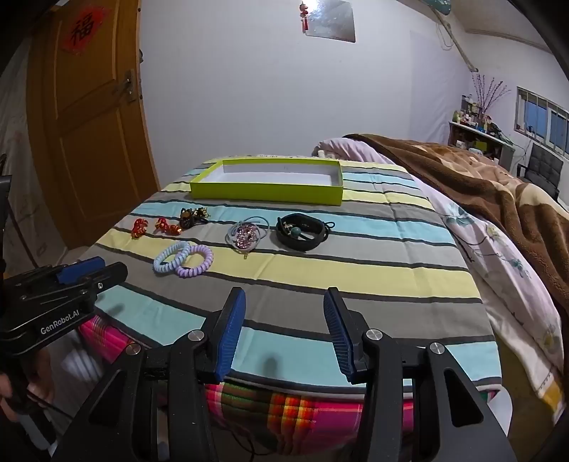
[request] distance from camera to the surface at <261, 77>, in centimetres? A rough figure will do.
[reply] ~112cm.
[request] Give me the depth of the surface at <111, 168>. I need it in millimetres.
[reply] ~905mm.
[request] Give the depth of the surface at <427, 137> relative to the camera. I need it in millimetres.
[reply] ~1631mm.
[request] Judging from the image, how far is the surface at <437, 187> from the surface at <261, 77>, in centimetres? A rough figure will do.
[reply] ~122cm.
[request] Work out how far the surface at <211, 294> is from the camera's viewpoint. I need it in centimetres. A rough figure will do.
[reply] ~21cm.
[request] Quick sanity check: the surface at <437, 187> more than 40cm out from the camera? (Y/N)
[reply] Y.
